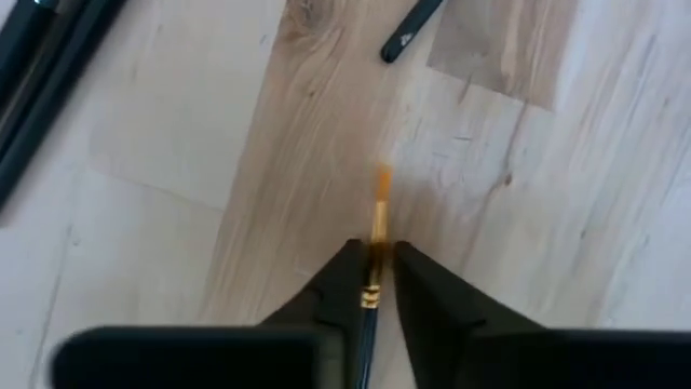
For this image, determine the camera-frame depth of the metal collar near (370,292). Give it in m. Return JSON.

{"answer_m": 0.087}

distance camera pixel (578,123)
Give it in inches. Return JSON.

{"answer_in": 3.2}

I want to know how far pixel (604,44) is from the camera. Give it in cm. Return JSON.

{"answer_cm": 7.7}

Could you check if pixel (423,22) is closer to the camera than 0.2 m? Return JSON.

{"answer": true}

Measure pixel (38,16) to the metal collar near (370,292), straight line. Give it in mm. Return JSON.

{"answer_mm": 95}

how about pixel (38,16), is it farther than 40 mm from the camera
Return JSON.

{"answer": true}

